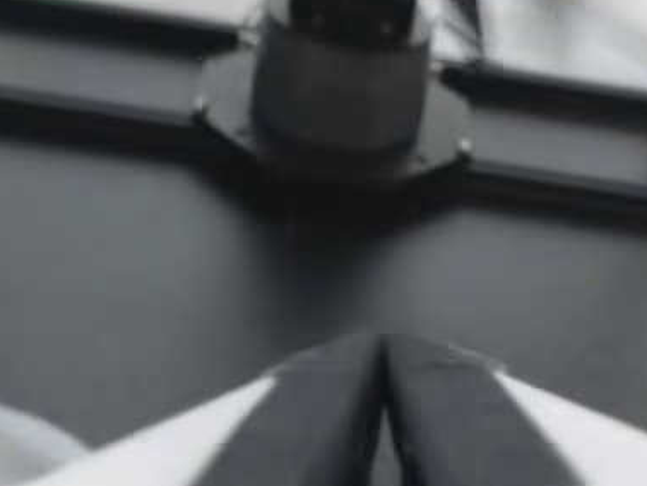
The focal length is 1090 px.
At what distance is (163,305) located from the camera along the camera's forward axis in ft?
2.053

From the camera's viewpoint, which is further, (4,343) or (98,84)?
(98,84)

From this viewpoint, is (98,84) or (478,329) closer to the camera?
(478,329)

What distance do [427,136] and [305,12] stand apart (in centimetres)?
12.7

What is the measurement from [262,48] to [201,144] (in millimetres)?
78

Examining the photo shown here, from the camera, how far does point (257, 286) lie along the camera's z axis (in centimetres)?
65.0

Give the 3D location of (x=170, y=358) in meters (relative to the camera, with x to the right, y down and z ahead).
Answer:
(-0.082, 0.062, 0.590)

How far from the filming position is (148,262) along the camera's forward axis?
25.87 inches

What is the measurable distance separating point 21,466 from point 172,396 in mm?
86

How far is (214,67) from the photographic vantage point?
2.704ft

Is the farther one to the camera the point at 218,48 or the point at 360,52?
the point at 218,48

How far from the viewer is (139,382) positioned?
572 mm

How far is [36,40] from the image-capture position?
34.30 inches

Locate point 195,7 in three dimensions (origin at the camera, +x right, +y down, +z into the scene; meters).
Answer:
(-0.114, -0.212, 1.006)

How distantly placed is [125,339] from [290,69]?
23.3 centimetres

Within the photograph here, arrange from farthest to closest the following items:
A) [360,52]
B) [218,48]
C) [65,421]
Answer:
[218,48], [360,52], [65,421]

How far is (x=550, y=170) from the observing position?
2.551 feet

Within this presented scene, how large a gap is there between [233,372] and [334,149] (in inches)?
8.51

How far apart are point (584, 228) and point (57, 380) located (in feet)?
1.226

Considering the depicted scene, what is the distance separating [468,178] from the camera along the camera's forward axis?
30.33 inches

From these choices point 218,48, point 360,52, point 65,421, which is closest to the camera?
point 65,421

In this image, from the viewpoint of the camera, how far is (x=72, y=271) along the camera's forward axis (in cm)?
64.2

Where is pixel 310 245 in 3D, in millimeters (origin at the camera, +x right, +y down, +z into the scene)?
(-8, 2, 692)
